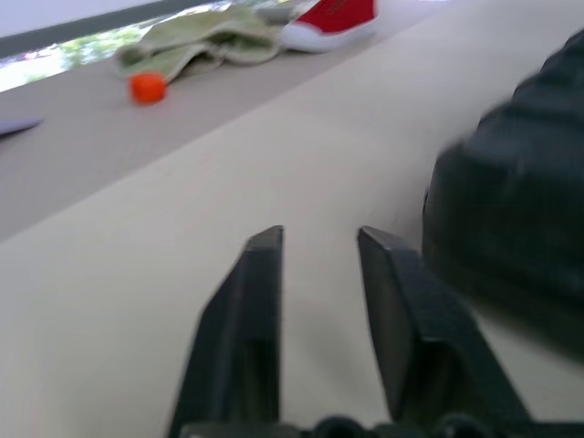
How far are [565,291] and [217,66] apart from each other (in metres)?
0.354

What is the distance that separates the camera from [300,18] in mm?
381

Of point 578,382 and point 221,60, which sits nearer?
point 578,382

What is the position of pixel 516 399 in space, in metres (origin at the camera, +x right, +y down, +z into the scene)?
(0.041, 0.033, 0.065)

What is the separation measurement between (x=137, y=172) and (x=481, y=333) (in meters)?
0.206

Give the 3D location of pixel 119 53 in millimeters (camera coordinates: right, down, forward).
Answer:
(-193, -187, 400)

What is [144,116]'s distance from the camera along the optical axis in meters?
0.286

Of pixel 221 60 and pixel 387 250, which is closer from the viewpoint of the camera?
pixel 387 250

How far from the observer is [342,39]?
0.380 metres

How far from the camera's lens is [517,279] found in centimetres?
12.1

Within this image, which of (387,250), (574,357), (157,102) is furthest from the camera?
(157,102)

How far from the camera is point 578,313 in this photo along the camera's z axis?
0.362 ft

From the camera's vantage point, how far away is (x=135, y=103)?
0.314 metres

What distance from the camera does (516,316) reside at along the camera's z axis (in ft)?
0.411

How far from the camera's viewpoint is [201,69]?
364 mm

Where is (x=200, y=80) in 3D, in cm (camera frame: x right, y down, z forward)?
(-8.6, -13.3, 34.1)

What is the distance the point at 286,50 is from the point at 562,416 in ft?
1.254

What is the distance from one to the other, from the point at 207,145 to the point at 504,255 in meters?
0.178

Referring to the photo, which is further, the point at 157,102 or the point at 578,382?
the point at 157,102

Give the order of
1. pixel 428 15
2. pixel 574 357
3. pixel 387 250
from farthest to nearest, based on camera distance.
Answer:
pixel 428 15 → pixel 574 357 → pixel 387 250

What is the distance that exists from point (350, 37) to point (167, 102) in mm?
211

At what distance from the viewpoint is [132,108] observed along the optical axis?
0.304 m

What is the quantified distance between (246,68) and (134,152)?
6.50 inches
